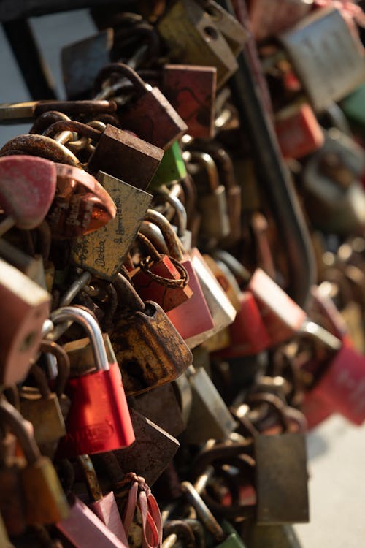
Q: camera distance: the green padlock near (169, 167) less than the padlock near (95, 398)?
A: Nope
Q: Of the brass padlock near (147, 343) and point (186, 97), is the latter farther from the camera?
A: Yep
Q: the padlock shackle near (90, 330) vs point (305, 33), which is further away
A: Point (305, 33)
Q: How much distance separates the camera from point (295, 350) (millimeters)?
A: About 904 mm
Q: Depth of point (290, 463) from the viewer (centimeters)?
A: About 71.5 cm
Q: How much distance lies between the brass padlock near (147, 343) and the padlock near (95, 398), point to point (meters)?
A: About 0.053 m
